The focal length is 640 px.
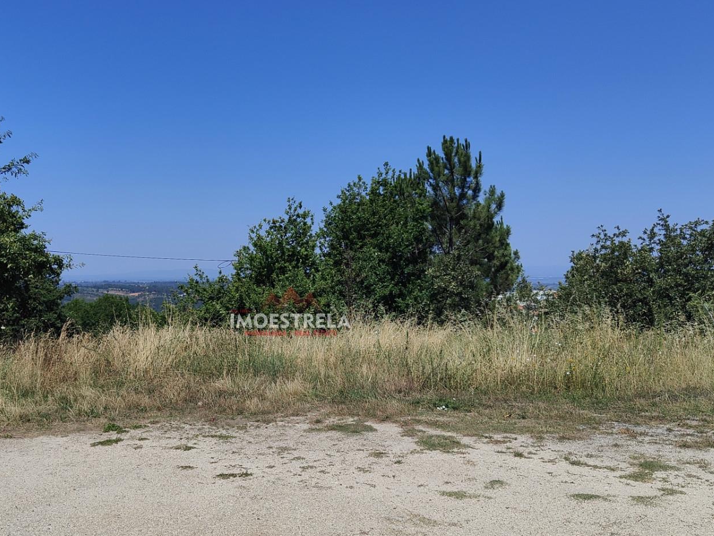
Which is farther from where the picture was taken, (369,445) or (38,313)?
(38,313)

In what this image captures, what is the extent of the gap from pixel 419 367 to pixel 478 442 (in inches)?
122

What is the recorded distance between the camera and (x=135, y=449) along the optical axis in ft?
18.0

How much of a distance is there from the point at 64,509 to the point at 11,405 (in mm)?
3429

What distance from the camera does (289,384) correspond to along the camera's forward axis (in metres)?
8.15

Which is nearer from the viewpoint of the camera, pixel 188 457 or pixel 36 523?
pixel 36 523

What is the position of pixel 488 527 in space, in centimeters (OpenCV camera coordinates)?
(77, 154, 379)

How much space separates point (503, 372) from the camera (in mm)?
8803

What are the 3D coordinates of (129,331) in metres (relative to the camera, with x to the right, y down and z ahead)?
(-3.67, 1.02, 9.89)

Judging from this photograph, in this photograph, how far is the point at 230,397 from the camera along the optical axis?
7682mm

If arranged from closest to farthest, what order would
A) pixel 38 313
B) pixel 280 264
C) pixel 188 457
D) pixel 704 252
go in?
pixel 188 457 → pixel 704 252 → pixel 280 264 → pixel 38 313

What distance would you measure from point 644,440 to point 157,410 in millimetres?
5076

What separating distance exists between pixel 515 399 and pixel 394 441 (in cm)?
273

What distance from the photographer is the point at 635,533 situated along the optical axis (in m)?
3.71

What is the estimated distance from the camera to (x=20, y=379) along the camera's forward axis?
7828 mm

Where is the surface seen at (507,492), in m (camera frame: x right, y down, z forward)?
(1.04, 1.56, 4.46)

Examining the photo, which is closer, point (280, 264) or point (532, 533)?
point (532, 533)

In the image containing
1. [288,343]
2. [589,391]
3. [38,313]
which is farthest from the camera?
[38,313]

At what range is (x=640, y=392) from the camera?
847 centimetres

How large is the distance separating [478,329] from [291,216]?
8.32 meters

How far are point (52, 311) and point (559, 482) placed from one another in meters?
19.6

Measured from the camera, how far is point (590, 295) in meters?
13.0

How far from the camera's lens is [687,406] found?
761 centimetres
